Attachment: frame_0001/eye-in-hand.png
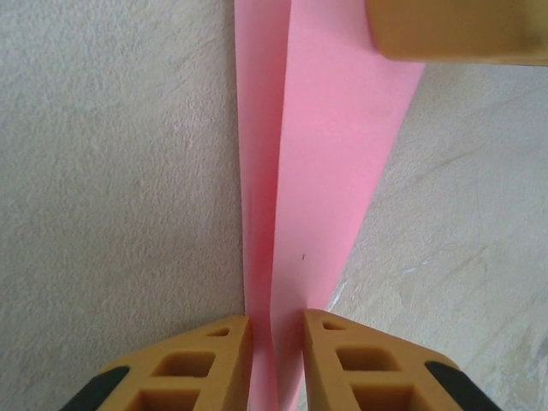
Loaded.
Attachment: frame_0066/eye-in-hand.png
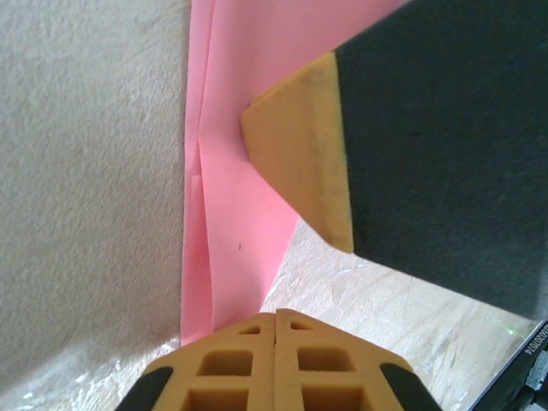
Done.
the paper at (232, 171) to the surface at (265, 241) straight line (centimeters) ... 2.1
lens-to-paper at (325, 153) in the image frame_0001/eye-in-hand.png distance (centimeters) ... 9.0
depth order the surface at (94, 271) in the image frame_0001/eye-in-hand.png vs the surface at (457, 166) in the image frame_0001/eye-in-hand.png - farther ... surface at (457, 166) in the image frame_0001/eye-in-hand.png
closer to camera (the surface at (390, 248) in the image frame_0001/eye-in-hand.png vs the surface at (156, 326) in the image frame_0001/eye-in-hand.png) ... surface at (156, 326) in the image frame_0001/eye-in-hand.png
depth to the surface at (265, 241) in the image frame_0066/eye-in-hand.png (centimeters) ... 9.1
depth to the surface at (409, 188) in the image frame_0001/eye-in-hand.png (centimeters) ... 11.7
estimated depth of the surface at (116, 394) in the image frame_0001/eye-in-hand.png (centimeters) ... 5.6
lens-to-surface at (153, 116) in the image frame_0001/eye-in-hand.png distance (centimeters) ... 7.7
